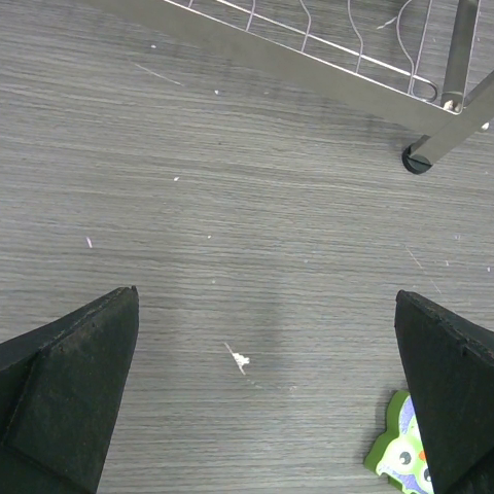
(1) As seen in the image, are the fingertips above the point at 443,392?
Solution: yes
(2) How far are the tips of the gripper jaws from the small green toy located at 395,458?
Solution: 0.182 metres
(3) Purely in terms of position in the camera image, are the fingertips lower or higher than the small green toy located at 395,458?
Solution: higher
